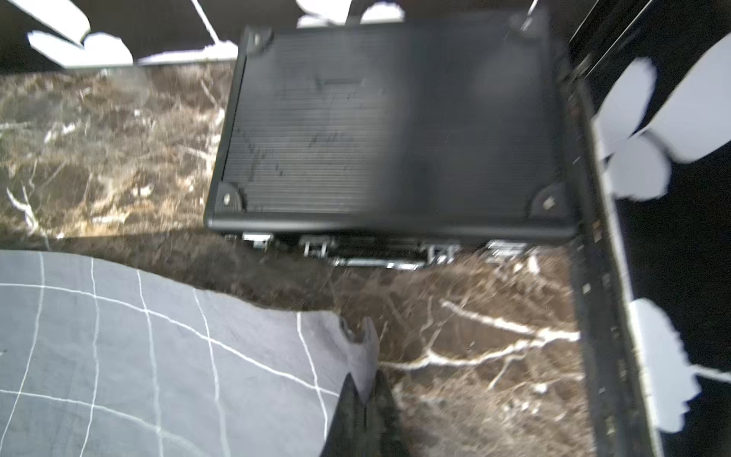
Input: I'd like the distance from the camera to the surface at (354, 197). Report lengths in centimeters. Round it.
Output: It's roughly 21 cm from the lens.
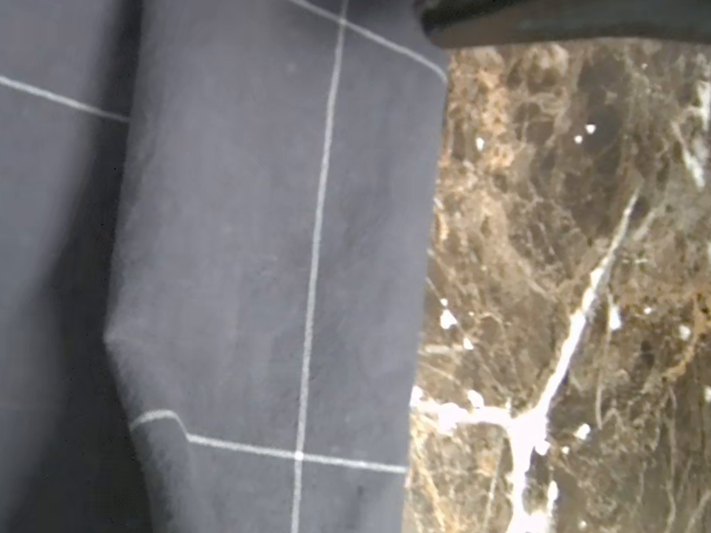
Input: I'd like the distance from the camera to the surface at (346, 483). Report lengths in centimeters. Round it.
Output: It's roughly 14 cm from the lens.
